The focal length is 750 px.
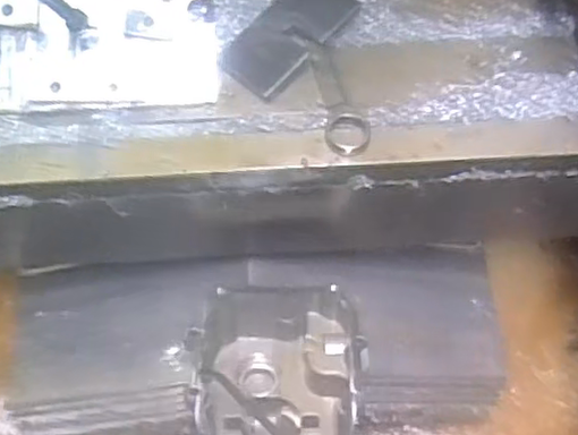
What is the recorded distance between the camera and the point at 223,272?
972 millimetres

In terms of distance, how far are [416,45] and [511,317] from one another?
47.4 cm

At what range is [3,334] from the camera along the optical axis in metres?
1.102

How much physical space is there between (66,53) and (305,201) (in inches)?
12.01

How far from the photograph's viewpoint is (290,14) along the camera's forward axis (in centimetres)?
83.2

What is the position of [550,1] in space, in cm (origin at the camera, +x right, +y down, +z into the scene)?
(29.3, -24.3, 85.4)

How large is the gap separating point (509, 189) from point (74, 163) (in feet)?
2.085

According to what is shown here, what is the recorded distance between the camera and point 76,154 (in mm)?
765

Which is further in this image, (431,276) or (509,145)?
(431,276)

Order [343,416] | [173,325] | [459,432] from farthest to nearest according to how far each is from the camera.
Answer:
1. [459,432]
2. [173,325]
3. [343,416]

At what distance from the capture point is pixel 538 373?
3.593 feet

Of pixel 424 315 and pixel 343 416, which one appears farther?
pixel 424 315

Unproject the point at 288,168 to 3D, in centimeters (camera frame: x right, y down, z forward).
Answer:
(-0.1, -5.1, 78.2)

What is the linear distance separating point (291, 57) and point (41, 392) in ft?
1.748

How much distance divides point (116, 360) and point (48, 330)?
137mm

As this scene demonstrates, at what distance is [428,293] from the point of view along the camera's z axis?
3.280ft

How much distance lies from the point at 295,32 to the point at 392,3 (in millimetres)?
121

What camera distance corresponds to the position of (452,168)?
78.8 cm

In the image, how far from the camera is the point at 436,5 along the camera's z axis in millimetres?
856

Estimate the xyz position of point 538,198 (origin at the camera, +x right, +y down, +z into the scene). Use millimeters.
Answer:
(368, -28, 1117)

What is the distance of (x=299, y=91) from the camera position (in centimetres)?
80.2

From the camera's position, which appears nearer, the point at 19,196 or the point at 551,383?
the point at 19,196

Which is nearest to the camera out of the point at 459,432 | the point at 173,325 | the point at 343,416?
the point at 343,416
